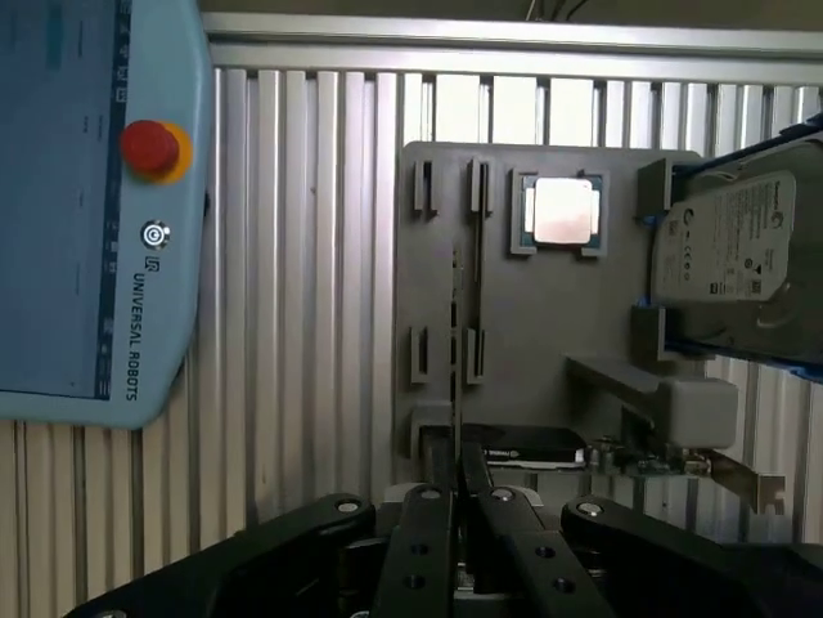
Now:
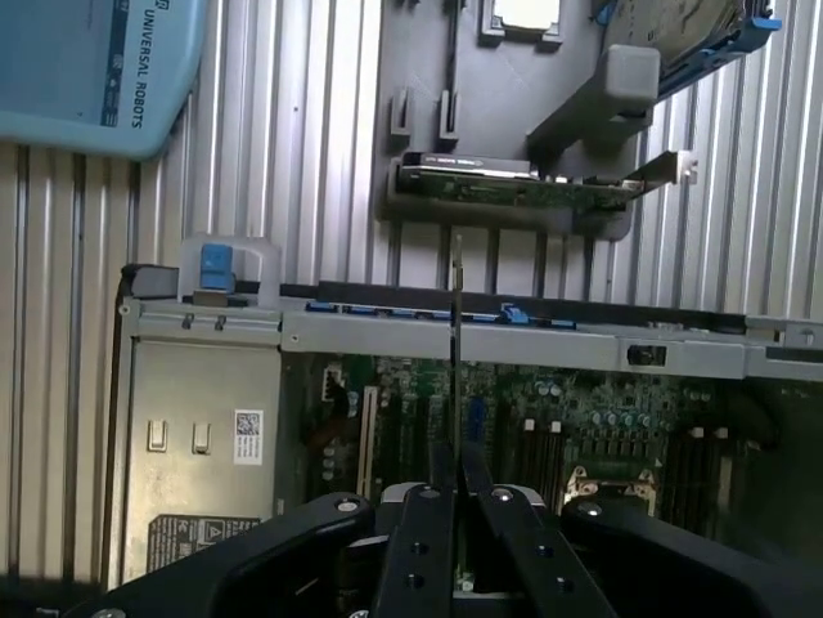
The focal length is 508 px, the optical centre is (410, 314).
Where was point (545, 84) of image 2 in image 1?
[585, 302]
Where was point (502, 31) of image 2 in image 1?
[533, 248]
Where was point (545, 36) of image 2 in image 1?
[584, 249]
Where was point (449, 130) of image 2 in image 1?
[477, 374]
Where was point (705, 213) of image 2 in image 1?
[778, 425]
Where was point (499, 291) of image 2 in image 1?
hidden
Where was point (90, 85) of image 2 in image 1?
[81, 357]
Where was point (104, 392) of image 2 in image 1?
out of view
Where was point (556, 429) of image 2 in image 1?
out of view
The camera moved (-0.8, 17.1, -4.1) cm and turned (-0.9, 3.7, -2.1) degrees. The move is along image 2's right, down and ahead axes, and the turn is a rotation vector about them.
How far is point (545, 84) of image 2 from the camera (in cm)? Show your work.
Match in image 1: (585, 302)
Lens distortion: small
Without the rotation = (585, 302) rotated by (0.9, -3.7, 2.1) degrees = (550, 300)
Shift in y = 300 - 84 = 216 px
Pixels from centre = 300 - 314 = -14 px
Depth = (focal length * move down - pixels from centre * move ahead) / shift = (508 * 17.1 - (-14) * (-4.1)) / 216 = (8686.8 - 57.4) / 216 = 8629.4 / 216 = 40.0 cm
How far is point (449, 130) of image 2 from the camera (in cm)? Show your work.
Match in image 1: (477, 374)
Lens distortion: small
Without the rotation = (477, 374) rotated by (0.9, -3.7, 2.1) degrees = (442, 367)
Shift in y = 367 - 130 = 237 px
Pixels from centre = 367 - 314 = 53 px
Depth = (focal length * move down - pixels from centre * move ahead) / shift = (508 * 17.1 - 53 * (-4.1)) / 237 = (8686.8 - (-217.3)) / 237 = 8904.1 / 237 = 37.6 cm
